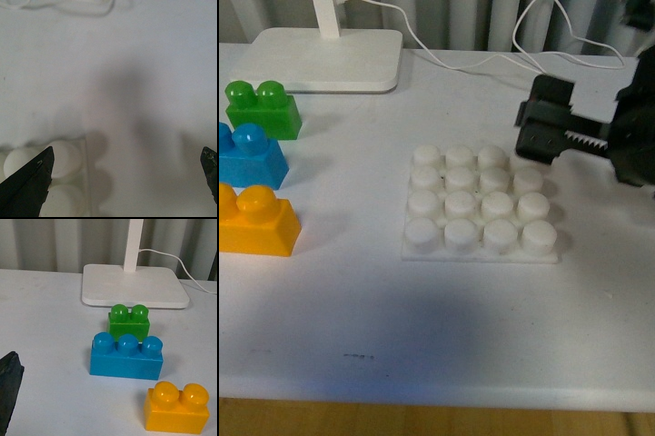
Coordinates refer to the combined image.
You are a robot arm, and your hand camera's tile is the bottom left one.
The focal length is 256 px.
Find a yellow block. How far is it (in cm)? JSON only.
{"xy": [177, 408], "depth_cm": 27.0}
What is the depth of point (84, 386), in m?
0.338
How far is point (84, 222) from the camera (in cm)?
62.6
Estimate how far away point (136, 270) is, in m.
0.627
